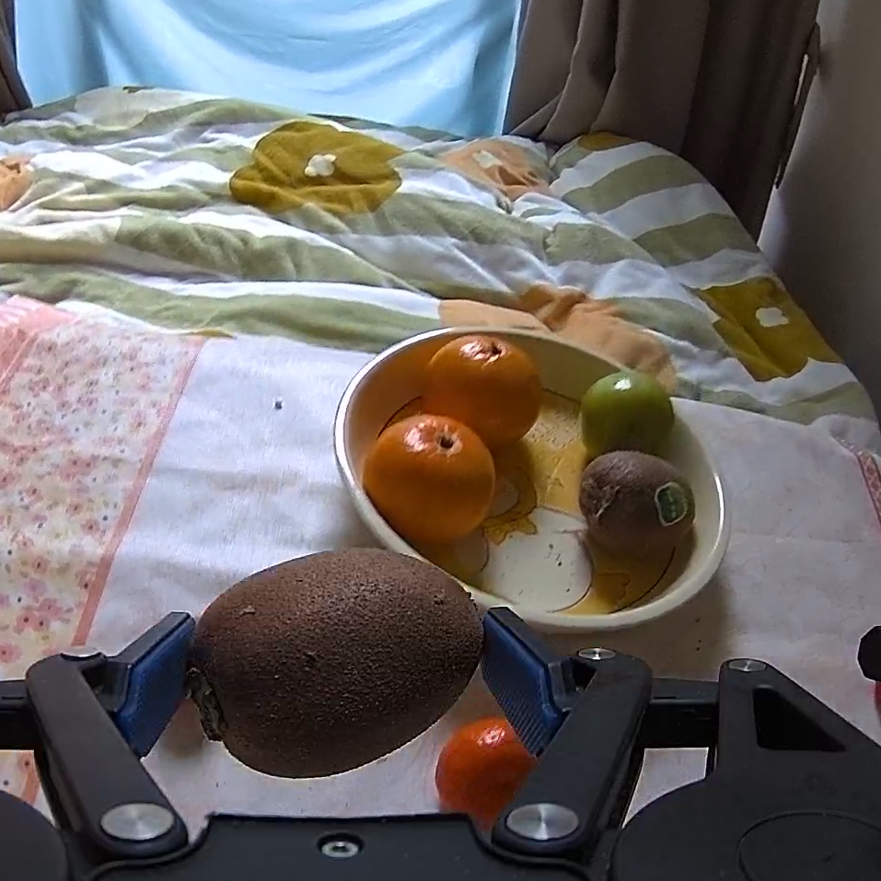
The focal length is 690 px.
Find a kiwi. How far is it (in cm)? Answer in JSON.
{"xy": [328, 658], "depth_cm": 12.1}
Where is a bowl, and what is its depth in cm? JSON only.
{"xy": [532, 559], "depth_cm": 30.6}
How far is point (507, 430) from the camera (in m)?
0.33
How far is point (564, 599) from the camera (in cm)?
29.1
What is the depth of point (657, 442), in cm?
32.5
